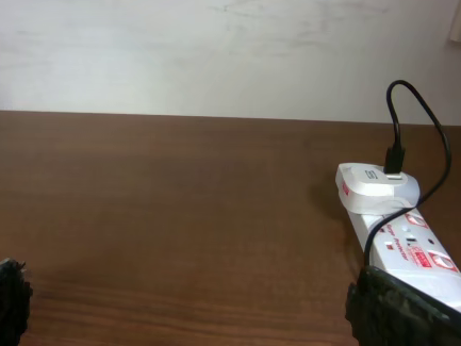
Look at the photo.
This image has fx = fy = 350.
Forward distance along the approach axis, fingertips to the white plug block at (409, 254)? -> Roughly 162 millimetres.
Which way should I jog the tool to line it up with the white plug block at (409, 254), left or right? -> Right.
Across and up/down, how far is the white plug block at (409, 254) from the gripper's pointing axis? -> Right: 187 millimetres, down: 131 millimetres.
